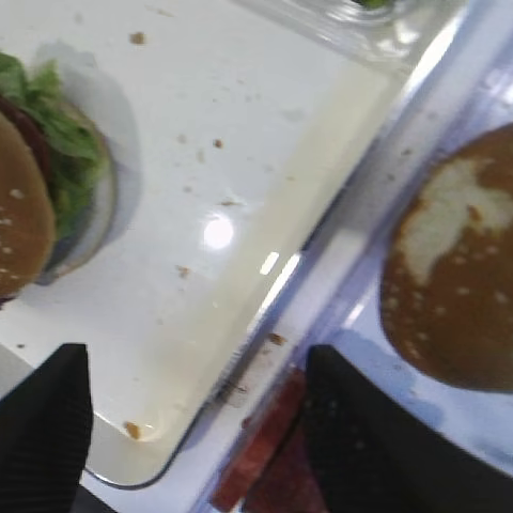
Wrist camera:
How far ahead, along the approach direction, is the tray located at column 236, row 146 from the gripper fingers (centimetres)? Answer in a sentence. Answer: It's 12.7 centimetres.
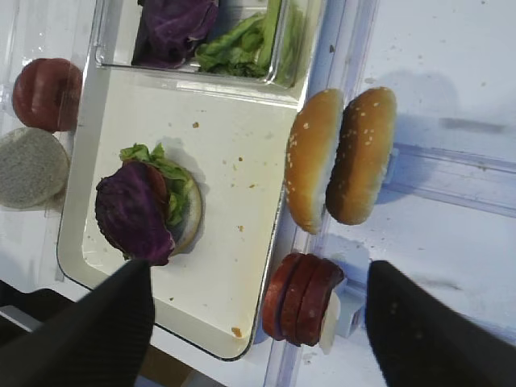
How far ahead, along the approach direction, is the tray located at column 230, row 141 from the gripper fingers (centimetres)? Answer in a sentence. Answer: It's 24.8 centimetres.
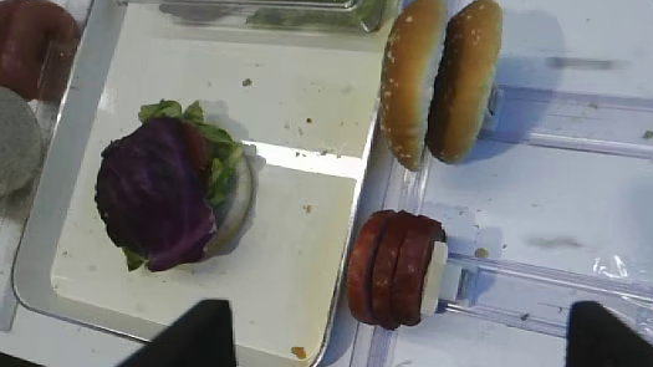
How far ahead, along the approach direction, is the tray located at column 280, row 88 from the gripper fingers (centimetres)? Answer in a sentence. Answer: It's 32.9 centimetres.
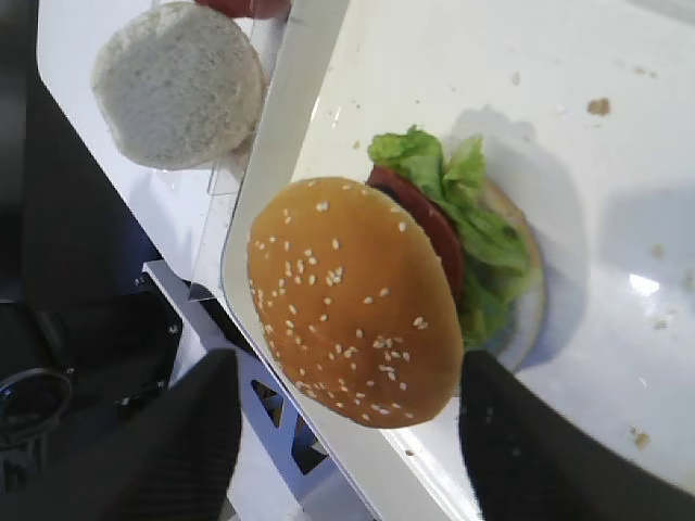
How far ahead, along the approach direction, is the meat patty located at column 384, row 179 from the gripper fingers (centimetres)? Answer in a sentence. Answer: It's 8.1 centimetres.
